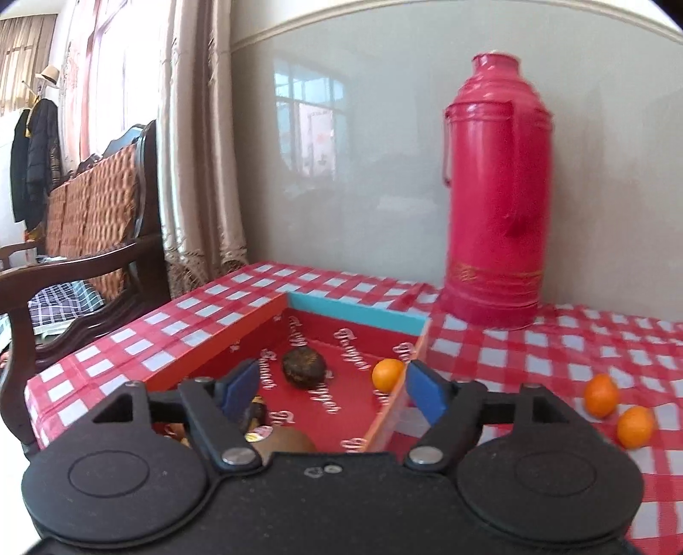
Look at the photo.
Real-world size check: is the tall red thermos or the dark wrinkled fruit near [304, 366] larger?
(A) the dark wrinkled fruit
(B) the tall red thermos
(B) the tall red thermos
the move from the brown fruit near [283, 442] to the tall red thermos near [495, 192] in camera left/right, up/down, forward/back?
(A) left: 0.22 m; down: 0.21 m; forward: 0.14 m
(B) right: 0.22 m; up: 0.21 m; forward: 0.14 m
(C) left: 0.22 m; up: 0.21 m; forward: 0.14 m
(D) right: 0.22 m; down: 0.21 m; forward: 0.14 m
(B) right: 0.22 m; up: 0.21 m; forward: 0.14 m
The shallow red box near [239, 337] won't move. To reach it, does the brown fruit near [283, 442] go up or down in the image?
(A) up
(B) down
(A) up
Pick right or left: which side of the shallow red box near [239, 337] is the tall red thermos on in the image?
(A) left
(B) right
(B) right
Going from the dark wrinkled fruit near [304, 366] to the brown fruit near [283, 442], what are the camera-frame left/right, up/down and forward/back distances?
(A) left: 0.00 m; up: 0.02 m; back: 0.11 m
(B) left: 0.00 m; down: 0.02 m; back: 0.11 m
(B) left: 0.00 m; down: 0.02 m; back: 0.11 m
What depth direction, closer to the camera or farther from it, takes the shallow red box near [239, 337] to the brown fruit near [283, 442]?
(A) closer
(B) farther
(A) closer
